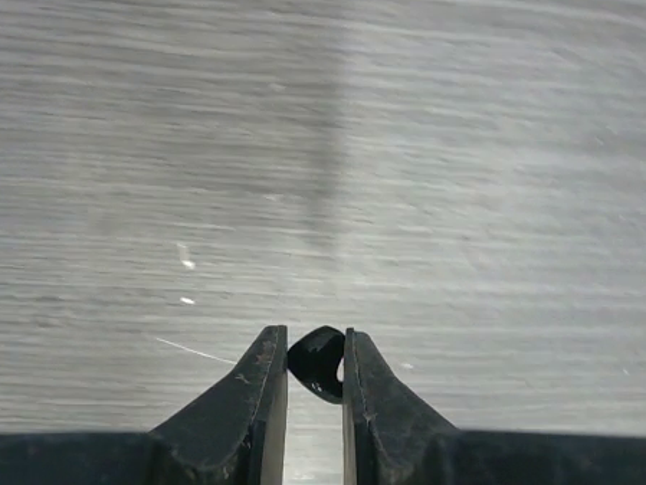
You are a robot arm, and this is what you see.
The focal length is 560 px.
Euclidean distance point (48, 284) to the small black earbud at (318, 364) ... 10.3 centimetres
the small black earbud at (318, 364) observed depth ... 14.3 centimetres
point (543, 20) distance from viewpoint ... 16.6 centimetres
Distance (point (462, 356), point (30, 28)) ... 17.9 centimetres
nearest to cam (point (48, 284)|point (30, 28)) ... point (30, 28)
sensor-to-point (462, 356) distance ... 21.7 centimetres
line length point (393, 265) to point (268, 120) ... 6.6 centimetres
